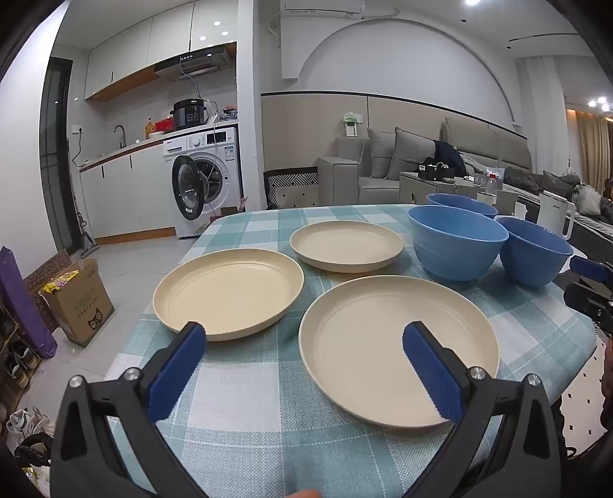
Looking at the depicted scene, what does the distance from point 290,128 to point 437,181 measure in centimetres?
154.5

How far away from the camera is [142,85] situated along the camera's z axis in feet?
5.259

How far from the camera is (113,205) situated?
1684 mm

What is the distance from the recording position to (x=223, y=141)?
151.1cm

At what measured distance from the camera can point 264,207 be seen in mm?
1994

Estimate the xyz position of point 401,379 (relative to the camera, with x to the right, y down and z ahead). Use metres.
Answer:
(0.084, 0.108, 0.170)

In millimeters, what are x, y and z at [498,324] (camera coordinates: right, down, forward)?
(239, 86, 207)

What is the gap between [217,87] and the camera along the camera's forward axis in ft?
5.835

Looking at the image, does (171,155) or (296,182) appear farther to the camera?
(296,182)

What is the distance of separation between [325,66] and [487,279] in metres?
2.407

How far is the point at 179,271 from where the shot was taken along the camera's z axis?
31.6cm

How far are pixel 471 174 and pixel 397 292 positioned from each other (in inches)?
74.20

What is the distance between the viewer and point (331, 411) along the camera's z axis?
152 mm

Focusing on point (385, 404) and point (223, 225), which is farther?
point (223, 225)

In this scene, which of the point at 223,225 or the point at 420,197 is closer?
the point at 223,225

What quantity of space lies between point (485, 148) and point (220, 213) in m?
3.034

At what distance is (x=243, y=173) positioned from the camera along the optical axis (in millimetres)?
1671
